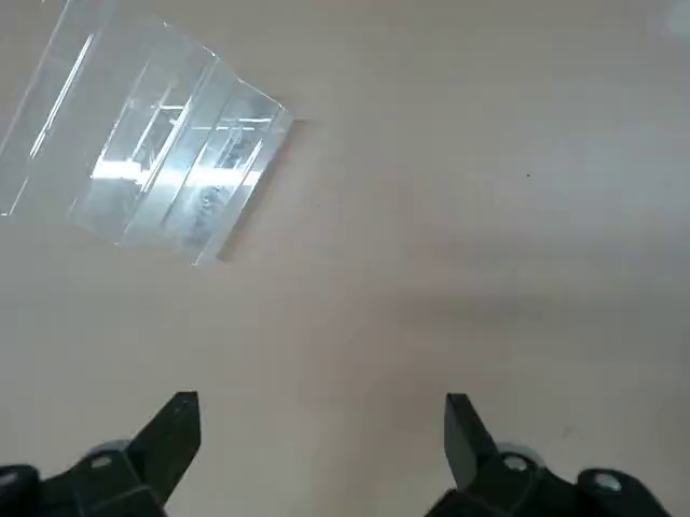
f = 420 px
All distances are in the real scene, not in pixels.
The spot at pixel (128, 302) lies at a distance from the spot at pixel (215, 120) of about 0.300 m.
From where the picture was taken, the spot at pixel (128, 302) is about 0.627 m away.
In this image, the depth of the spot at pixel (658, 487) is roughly 0.638 m.
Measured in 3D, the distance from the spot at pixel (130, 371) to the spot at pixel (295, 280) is 0.296 m.
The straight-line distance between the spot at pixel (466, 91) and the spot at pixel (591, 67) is 0.172 m.
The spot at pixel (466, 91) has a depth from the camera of 0.574 m.
